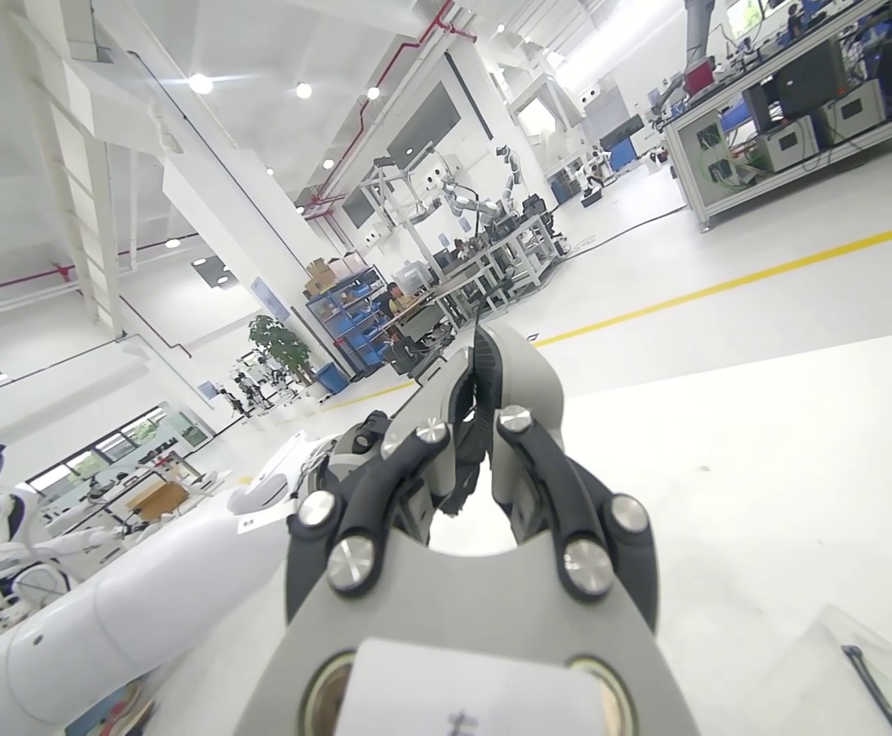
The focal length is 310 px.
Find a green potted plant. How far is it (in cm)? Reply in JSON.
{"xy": [267, 333], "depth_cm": 493.0}
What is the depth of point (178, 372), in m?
5.848
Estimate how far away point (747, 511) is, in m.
0.302
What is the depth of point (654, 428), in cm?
44.3
